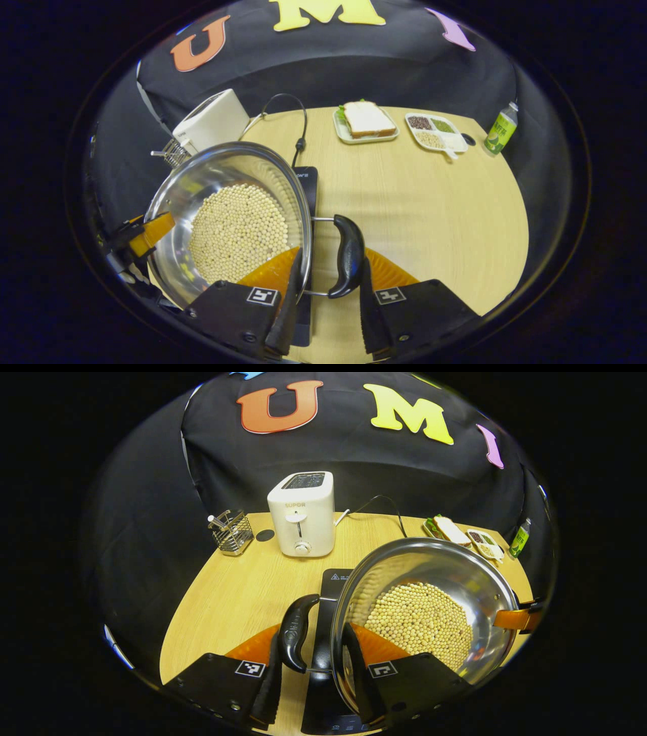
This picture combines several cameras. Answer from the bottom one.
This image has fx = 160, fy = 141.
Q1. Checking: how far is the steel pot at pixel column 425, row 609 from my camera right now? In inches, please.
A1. ~7.4 in

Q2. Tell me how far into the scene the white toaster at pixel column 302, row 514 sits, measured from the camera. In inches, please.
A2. ~11.2 in

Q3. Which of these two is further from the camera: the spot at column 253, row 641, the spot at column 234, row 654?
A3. the spot at column 253, row 641

